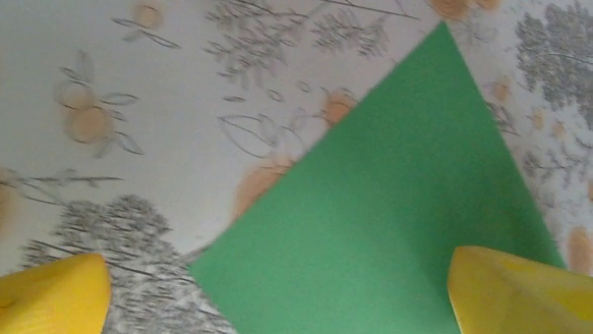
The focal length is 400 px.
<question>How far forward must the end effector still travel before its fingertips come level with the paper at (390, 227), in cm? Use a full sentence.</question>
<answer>The approach depth from the fingertips to the paper at (390, 227) is about 7.9 centimetres.</answer>
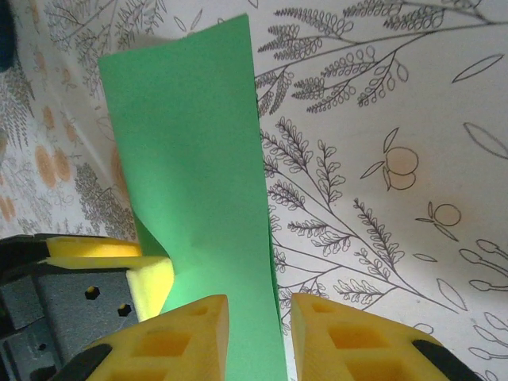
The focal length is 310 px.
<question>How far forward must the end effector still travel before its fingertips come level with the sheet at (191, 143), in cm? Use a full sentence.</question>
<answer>The approach depth from the fingertips to the sheet at (191, 143) is about 7.7 centimetres.</answer>
